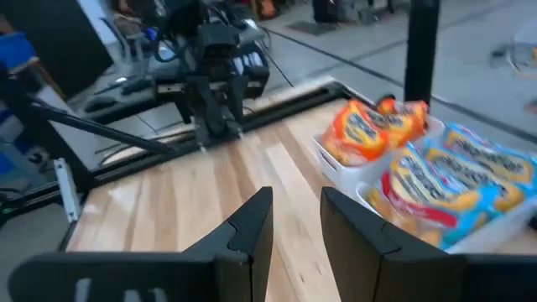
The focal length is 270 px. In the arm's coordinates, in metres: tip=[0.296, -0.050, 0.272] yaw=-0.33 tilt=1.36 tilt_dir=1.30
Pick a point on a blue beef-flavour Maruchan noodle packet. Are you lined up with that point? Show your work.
Blue beef-flavour Maruchan noodle packet: at (454, 166)
Going straight down, the gripper lands: below the picture
Gap right in the picture ≈ 0.194 m
Gap up in the picture ≈ 0.221 m
Picture right, in the arm's axes = (cos(yaw), sin(yaw)) = (cos(-0.33), sin(-0.33)) = (0.946, -0.324)
Picture up, in the arm's axes = (-sin(yaw), cos(yaw)) = (0.324, 0.946)
Move = gap right · picture right + gap up · picture up = 0.194 · (0.946, -0.324) + 0.221 · (0.324, 0.946) = (0.255, 0.146) m
New position = tip + move = (0.296, -0.050) + (0.255, 0.146) = (0.551, 0.096) m
Length of the move = √(0.255² + 0.146²) = 0.294 m
Lined up (within 0.02 m)? 0.294 ≥ 0.02, so no
